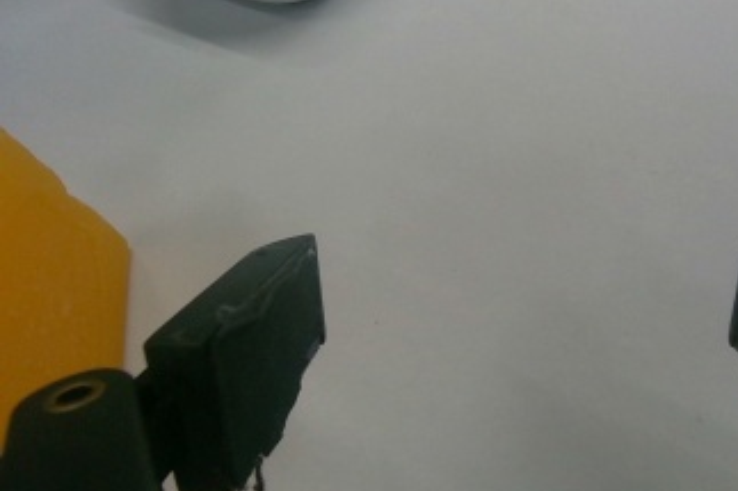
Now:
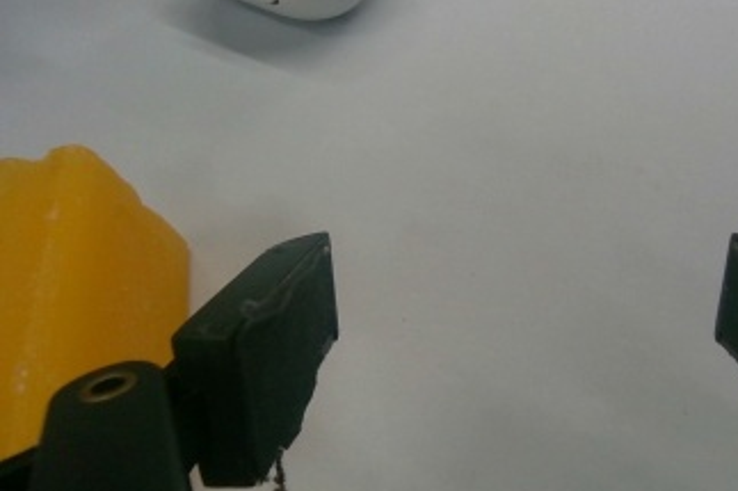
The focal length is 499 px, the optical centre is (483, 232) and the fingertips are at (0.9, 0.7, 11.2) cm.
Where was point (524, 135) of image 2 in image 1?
[511, 126]
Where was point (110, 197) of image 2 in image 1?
[23, 183]
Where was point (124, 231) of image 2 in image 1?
[38, 221]
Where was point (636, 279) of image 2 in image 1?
[636, 280]
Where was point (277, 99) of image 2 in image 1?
[238, 85]
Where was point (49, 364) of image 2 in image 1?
out of view
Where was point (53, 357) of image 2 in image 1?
out of view
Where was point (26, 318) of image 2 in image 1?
out of view
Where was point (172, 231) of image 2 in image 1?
[107, 227]
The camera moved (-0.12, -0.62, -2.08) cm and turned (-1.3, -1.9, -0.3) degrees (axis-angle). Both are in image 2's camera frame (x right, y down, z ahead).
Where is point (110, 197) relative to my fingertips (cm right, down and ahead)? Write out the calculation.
Match in image 1: (23, 183)
Lens distortion: small
Corrected for the turn = (23, 183) rotated by (1.3, 1.9, 0.3) degrees = (52, 171)
Parallax in x = 52 − 110 = -58 px
Pixels from centre = 52 − 483 = -431 px
Depth = (focal length × move right − pixels from centre × move ahead) / parallax = (499 × (-0.12) − (-431) × (-2.08)) / (-58) = (-59.88 − 896.48) / (-58) = -956.36 / (-58) = 16.5 cm
Right of the camera ≈ -12.5 cm
Down from the camera ≈ -1.2 cm
From the fingertips = (right, down, depth) − fingertips = (-12.5, -1.2, 16.5) − (0.9, 0.7, 11.2) = (-13.4, -1.9, 5.3) cm
If I closed now, would that point be between the fingertips? no
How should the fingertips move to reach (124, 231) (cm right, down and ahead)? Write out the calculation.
Match in image 1: (38, 221)
Lens distortion: small
Corrected for the turn = (38, 221) rotated by (1.3, 1.9, 0.3) degrees = (67, 208)
Parallax in x = 67 − 124 = -57 px
Pixels from centre = 67 − 483 = -416 px
Depth = (focal length × move right − pixels from centre × move ahead) / parallax = (499 × (-0.12) − (-416) × (-2.08)) / (-57) = (-59.88 − 865.28) / (-57) = -925.16 / (-57) = 16.2 cm
Right of the camera = (x − centre x) × depth / focal length = (124 − 483) × 16.2 / 499 = -11.7 cm
Down from the camera = (y − centre y) × depth / focal length = (231 − 232) × 16.2 / 499 = 0.0 cm
From the fingertips = (right, down, depth) − fingertips = (-11.7, 0.0, 16.2) − (0.9, 0.7, 11.2) = (-12.6, -0.7, 5.0) cm
If I closed now, would that point be between the fingertips? no
